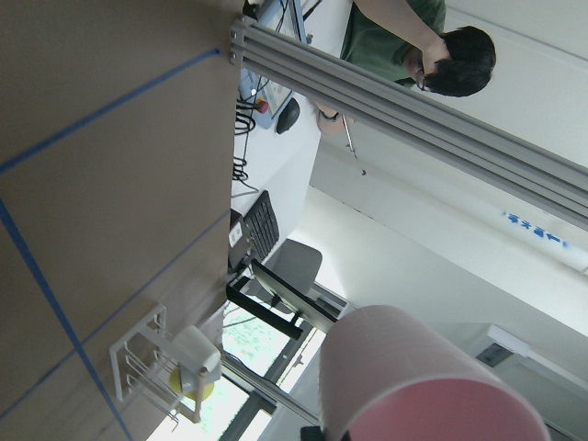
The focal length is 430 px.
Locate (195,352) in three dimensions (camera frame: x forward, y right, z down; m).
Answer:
(0.824, -0.191, 0.250)

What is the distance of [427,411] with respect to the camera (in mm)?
208

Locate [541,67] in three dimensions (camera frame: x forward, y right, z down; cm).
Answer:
(214.9, 124.8, -78.6)

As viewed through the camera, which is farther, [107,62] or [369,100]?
[369,100]

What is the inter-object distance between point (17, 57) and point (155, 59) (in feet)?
0.561

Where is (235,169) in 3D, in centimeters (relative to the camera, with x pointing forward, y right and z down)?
(97.3, -13.4, -12.2)

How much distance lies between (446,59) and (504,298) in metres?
1.551

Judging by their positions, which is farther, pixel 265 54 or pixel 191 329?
pixel 191 329

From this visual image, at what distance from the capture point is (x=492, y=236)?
250.9cm

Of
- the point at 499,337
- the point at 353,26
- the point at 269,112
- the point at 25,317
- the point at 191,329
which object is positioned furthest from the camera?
the point at 499,337

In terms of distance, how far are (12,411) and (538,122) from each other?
258.3 cm

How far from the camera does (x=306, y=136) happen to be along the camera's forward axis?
1.447 metres

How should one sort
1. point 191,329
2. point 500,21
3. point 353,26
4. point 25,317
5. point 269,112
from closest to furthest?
point 25,317 < point 191,329 < point 269,112 < point 353,26 < point 500,21

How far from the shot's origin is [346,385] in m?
0.177

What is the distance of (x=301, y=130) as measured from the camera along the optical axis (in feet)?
4.514

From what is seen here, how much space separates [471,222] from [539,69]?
891 mm

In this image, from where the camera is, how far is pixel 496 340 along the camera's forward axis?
244.5 centimetres

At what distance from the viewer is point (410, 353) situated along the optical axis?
0.178m

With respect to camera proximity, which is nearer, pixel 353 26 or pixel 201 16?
pixel 201 16

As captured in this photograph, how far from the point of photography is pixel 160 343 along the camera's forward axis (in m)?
0.809

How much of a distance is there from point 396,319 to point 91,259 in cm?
51.6

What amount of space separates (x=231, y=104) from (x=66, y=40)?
33.3 cm

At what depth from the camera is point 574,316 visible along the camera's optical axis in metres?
2.245
